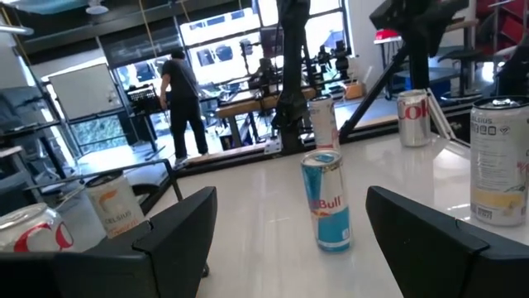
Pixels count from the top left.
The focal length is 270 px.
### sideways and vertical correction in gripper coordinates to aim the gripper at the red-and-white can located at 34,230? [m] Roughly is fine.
0.26 m to the left; 0.12 m down

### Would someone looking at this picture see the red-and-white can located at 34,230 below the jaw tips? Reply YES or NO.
YES

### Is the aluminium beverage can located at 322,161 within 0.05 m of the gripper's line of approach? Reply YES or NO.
NO

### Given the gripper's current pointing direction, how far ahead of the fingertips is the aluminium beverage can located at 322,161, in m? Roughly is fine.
0.21 m

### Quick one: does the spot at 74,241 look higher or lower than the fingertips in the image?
lower

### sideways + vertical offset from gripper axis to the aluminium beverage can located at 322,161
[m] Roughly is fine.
0.06 m to the right; 0.07 m down

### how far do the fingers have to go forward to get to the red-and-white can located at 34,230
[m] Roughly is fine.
0.14 m

